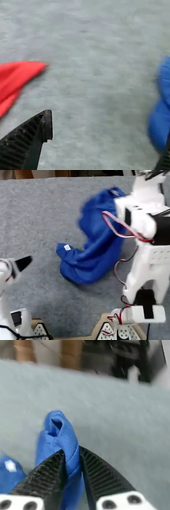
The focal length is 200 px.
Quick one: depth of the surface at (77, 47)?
270 millimetres

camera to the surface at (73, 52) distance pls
268 millimetres

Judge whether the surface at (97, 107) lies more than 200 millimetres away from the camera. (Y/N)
Y

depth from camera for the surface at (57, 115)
255 millimetres

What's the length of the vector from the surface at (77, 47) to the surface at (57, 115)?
96 millimetres

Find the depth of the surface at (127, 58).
277 millimetres

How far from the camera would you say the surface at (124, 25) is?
281 millimetres

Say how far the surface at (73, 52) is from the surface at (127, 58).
72 millimetres

